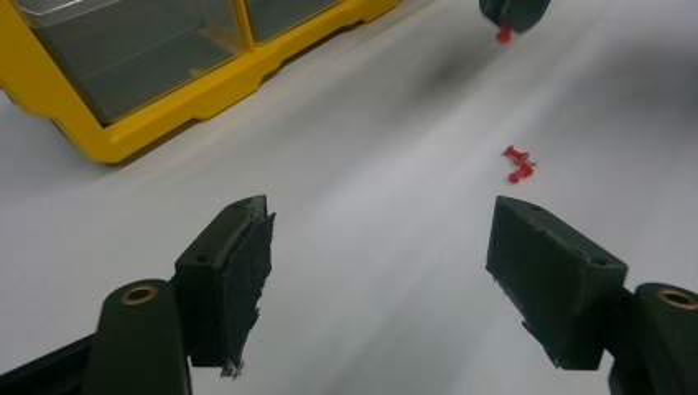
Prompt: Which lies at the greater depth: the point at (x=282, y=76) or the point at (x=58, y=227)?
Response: Looks like the point at (x=282, y=76).

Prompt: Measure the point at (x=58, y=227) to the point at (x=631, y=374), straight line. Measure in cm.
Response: That's roughly 27.4 cm.

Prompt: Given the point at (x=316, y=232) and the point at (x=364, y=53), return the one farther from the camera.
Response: The point at (x=364, y=53) is the more distant one.

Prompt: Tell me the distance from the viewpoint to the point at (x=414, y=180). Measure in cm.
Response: Its depth is about 23.2 cm.

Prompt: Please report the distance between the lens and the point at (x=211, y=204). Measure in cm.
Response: Maybe 22.3 cm.

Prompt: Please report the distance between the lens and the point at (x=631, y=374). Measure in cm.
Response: The point at (x=631, y=374) sits about 6.3 cm away.

